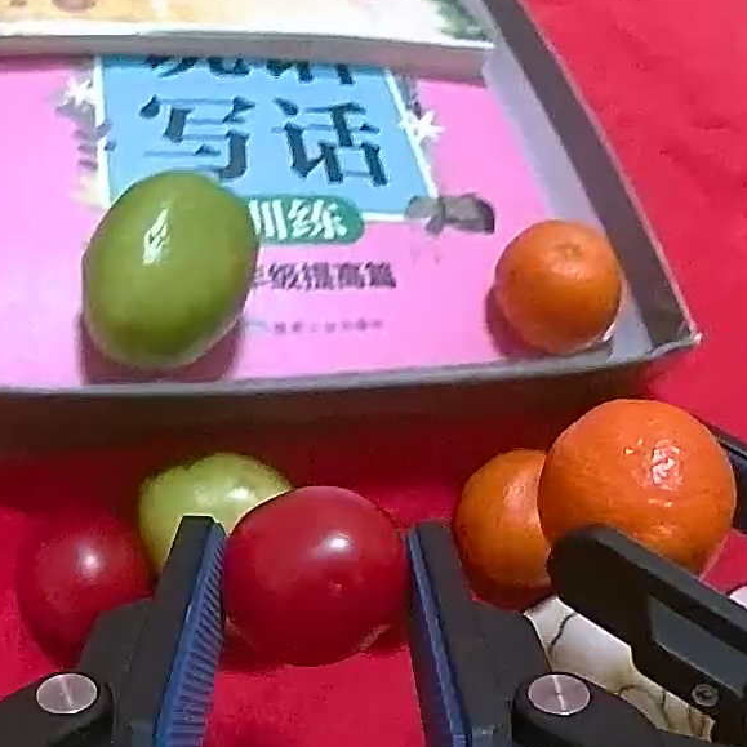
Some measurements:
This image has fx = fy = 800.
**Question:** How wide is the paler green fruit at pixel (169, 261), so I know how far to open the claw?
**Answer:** 4.1 cm

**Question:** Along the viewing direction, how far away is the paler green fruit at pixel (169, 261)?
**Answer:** 18.6 cm

